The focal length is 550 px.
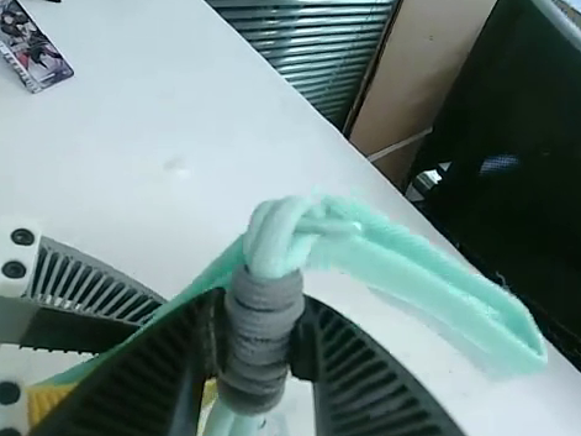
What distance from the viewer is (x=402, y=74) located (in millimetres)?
1163

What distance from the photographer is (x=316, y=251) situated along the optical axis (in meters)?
0.120

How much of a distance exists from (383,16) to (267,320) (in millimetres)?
1126

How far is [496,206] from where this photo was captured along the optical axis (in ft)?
2.195

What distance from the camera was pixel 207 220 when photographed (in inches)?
17.11

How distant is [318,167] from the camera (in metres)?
0.529

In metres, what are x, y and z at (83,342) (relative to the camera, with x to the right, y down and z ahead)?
(-0.059, 0.035, 0.158)

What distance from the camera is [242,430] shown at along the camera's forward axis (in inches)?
5.53

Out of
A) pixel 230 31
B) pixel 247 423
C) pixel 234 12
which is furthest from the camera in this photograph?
pixel 234 12

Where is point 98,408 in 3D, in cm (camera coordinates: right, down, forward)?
(-3.1, 3.1, 9.0)

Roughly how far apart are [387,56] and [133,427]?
3.474 feet

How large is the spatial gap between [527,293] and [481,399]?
0.963 ft

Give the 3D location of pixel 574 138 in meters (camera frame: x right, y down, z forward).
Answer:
(0.269, -0.075, 0.533)

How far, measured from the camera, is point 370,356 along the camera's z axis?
10.7cm

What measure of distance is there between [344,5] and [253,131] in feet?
2.061

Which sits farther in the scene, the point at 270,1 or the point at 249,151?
the point at 270,1

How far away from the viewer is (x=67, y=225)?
385 millimetres

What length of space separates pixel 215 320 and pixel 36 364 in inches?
9.41

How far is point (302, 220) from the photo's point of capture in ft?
0.385

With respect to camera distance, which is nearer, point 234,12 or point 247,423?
point 247,423

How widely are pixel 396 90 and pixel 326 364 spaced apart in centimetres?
114.2

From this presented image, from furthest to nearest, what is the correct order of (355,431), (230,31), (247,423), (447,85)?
(447,85), (230,31), (247,423), (355,431)
